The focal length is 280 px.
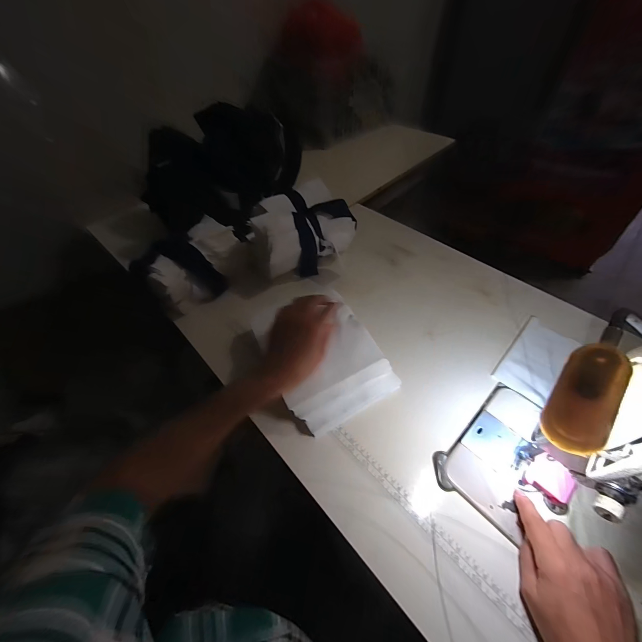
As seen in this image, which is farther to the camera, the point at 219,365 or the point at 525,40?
the point at 525,40

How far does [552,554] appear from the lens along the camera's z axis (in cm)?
27.3

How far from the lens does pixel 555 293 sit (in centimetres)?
156.3

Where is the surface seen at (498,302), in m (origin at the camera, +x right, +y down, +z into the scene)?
(0.330, -0.034, 0.527)

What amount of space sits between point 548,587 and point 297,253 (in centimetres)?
52.9

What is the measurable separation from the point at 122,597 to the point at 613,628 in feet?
1.29

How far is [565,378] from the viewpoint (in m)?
0.19

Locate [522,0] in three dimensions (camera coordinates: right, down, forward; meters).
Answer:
(0.898, -1.431, 1.270)

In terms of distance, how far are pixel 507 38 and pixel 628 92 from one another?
630 millimetres

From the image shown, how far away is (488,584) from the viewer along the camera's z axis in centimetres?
29.3

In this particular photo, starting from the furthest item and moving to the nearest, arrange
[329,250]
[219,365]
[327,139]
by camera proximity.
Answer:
[327,139] > [329,250] > [219,365]

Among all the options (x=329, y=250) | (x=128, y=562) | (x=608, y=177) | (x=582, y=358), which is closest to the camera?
(x=582, y=358)

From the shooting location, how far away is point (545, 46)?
50.18 inches

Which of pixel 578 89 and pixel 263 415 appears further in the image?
pixel 578 89

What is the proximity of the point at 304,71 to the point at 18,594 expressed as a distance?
1313 millimetres

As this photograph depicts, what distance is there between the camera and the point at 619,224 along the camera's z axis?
1.29 meters

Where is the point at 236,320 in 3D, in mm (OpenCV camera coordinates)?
(-153, -1, 517)

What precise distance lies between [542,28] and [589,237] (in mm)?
947

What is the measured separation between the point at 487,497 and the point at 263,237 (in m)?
0.50

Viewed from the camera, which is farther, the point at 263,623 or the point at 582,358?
the point at 263,623

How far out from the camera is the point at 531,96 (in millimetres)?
1385

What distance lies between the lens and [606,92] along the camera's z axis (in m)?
1.13

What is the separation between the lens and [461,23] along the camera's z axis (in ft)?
4.74
